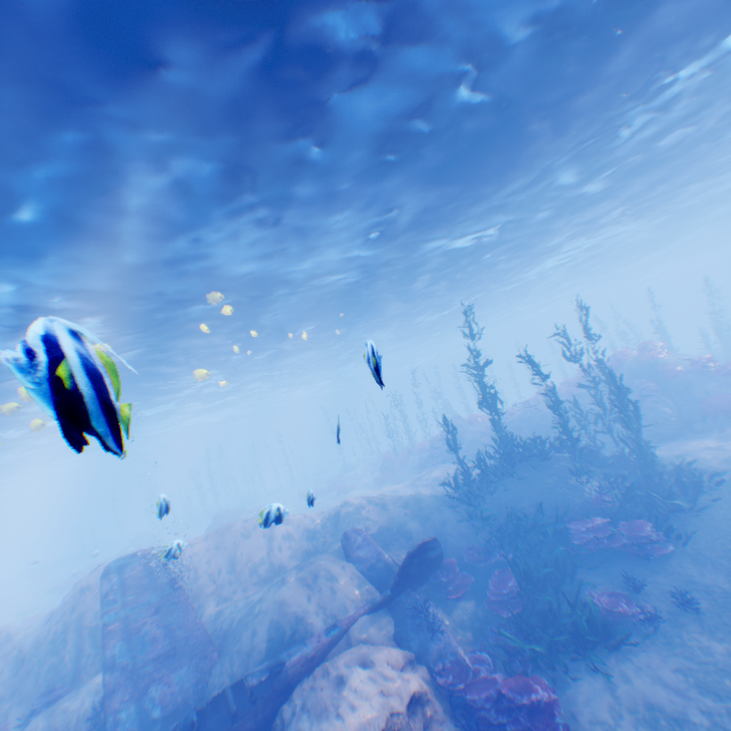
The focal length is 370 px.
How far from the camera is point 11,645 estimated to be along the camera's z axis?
44.1 feet

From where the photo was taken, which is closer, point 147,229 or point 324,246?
point 147,229

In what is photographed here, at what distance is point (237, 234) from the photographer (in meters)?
11.9

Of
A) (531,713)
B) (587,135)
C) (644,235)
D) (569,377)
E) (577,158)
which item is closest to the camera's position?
(531,713)

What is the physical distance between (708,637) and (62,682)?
58.8 ft

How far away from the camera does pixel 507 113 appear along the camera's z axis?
34.4 feet

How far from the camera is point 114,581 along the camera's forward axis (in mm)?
11656

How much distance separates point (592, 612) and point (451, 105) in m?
13.6

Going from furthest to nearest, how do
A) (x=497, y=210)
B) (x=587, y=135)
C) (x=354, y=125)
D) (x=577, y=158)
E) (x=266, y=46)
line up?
(x=497, y=210), (x=577, y=158), (x=587, y=135), (x=354, y=125), (x=266, y=46)

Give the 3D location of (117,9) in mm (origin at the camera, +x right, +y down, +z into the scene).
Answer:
(-3675, -5263, 5406)

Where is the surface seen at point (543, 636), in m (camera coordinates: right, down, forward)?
(4.50, 6.88, 9.27)

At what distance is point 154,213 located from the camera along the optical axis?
9.74m

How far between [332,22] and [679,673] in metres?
14.3

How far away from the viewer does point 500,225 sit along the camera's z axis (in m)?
18.7

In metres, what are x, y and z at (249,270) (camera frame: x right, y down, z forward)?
(-4.61, -3.80, 14.55)

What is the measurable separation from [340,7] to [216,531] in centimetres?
1682

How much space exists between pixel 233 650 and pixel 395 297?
20582mm

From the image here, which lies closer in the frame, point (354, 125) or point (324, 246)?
point (354, 125)

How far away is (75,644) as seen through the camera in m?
12.3

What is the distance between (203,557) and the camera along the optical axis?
46.4ft

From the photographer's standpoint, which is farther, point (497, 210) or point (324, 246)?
point (497, 210)

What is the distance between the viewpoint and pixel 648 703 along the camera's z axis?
726 cm

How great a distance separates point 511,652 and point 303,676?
16.4 ft
